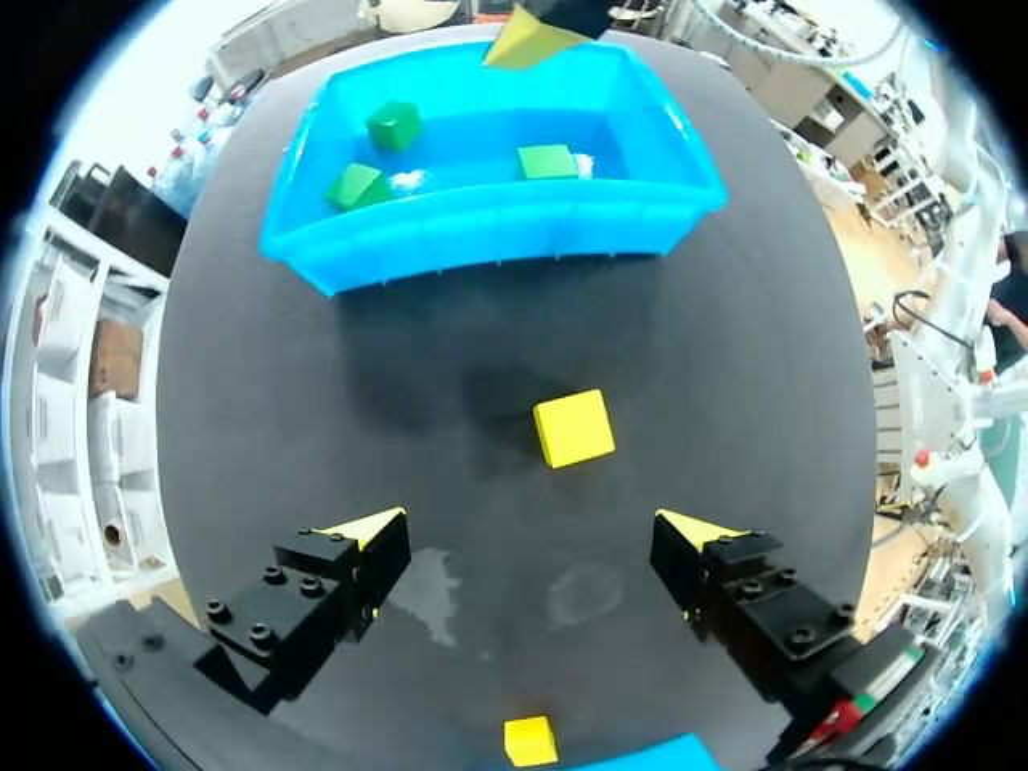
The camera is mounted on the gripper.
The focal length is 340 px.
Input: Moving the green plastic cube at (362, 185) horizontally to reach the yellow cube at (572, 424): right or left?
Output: right
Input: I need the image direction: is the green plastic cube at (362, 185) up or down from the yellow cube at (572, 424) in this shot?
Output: up
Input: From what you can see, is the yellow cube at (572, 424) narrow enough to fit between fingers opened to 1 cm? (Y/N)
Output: N
